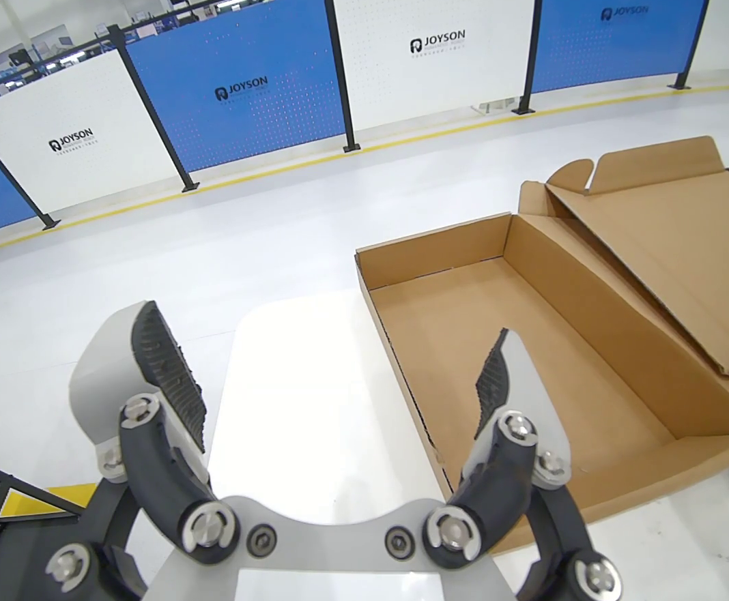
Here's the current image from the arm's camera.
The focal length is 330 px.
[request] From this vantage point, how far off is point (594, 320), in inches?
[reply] Roughly 13.8 in
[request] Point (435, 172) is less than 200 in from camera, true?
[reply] Yep
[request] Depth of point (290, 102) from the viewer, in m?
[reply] Roughly 2.376 m
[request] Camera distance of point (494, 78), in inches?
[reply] Roughly 98.8 in
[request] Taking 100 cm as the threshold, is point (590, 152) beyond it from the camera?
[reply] Yep
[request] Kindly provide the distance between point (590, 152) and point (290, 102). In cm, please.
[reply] Roughly 201.5 cm
